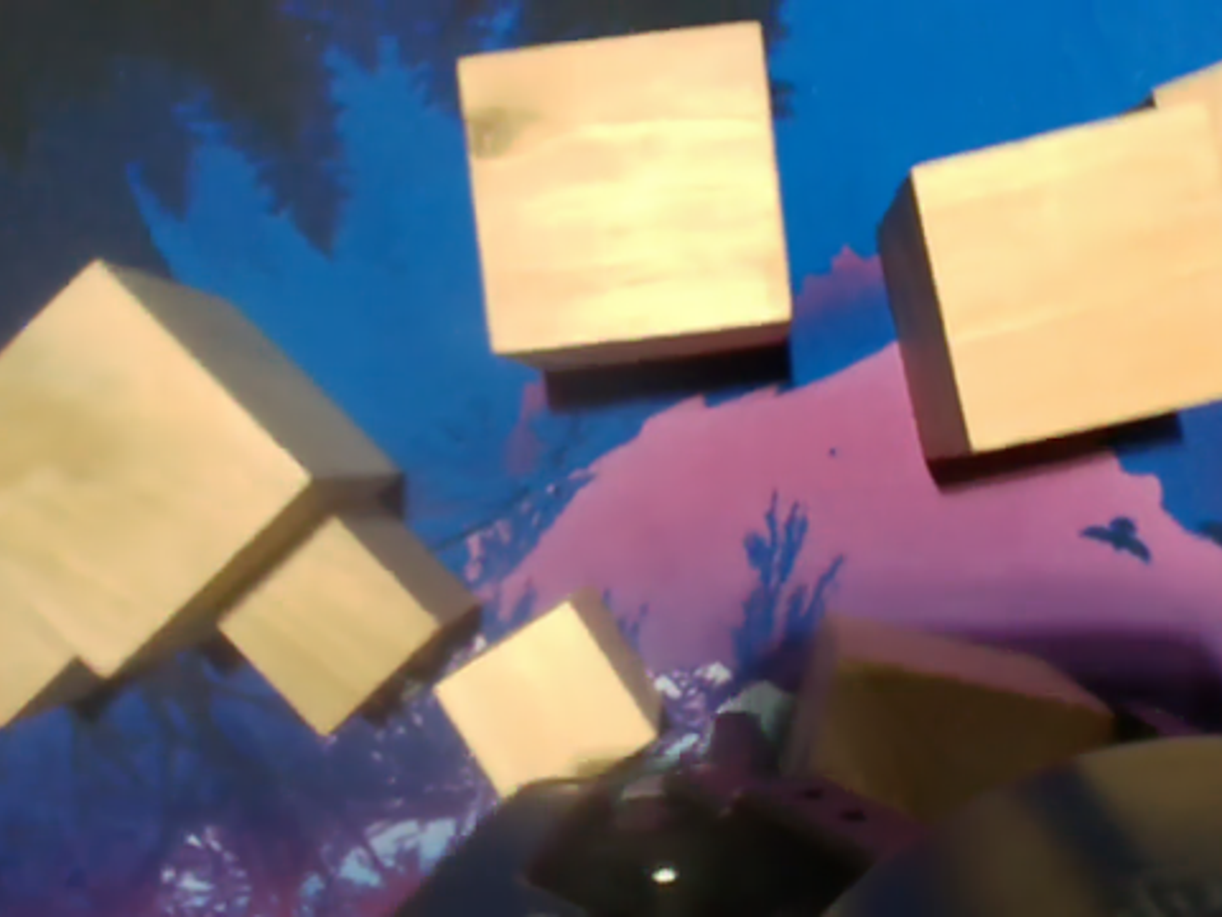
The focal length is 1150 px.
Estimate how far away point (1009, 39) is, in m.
0.238
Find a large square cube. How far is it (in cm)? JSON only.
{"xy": [141, 454], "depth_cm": 18.8}
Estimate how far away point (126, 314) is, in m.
0.187
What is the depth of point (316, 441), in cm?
20.7
